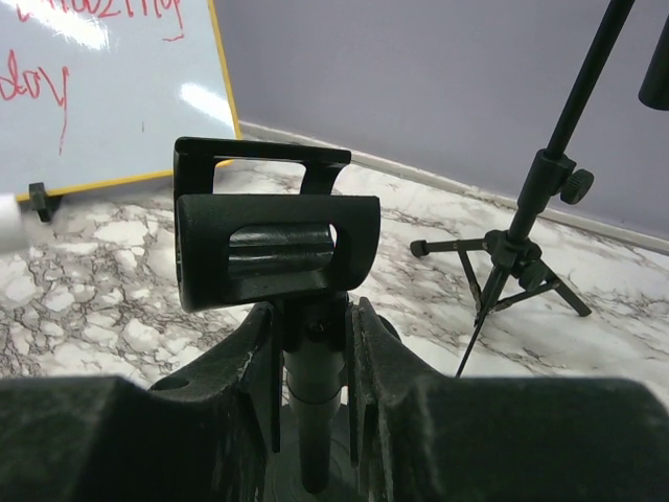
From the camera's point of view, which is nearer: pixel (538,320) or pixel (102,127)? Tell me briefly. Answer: It looks like pixel (538,320) is nearer.
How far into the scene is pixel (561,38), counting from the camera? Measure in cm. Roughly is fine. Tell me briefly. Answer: I'd say 40 cm.
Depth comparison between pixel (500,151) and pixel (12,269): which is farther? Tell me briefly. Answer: Pixel (500,151) is further.
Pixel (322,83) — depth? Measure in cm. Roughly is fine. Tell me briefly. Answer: About 55 cm from the camera.
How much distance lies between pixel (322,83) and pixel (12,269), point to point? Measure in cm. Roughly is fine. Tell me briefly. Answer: 41 cm
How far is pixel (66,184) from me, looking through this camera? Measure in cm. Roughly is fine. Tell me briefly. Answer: I'd estimate 44 cm.
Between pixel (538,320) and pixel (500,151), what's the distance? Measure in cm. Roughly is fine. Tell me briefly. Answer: Somewhere around 23 cm.
